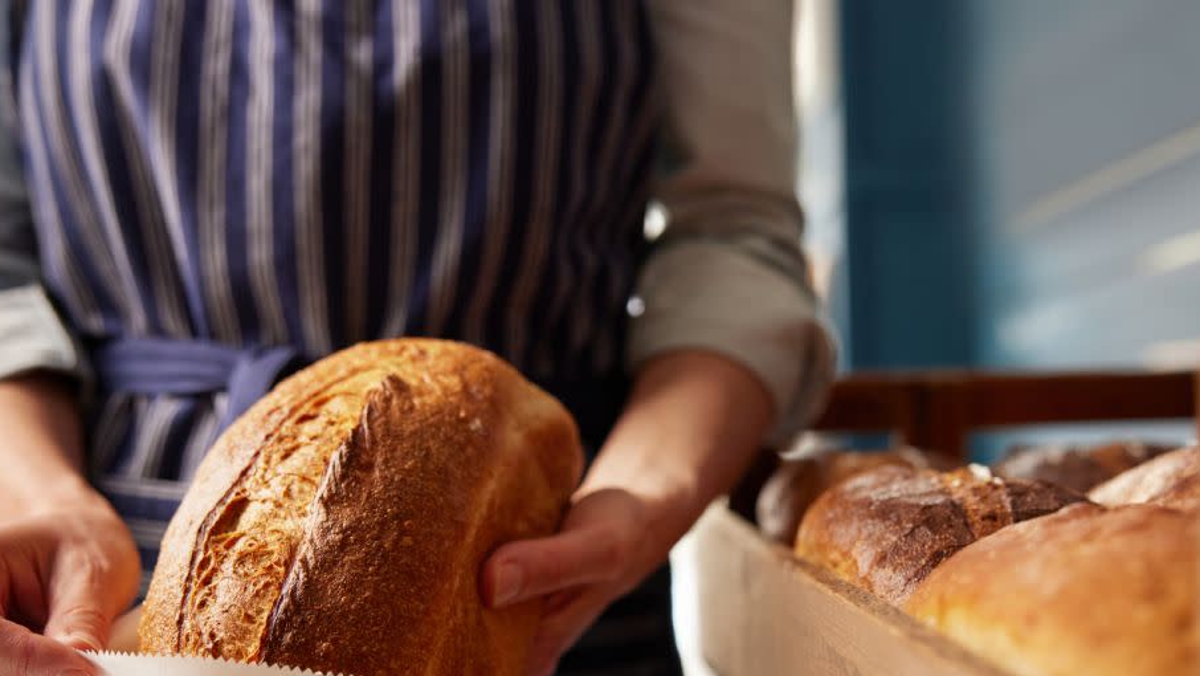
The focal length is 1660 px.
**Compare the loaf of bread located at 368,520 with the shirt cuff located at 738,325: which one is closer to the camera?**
Of the two, the loaf of bread located at 368,520 and the shirt cuff located at 738,325, the one nearest the camera is the loaf of bread.

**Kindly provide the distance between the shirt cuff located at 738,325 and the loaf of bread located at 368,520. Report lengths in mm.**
The vector from the shirt cuff located at 738,325 to the loaf of bread located at 368,520 has a length of 280 millimetres.

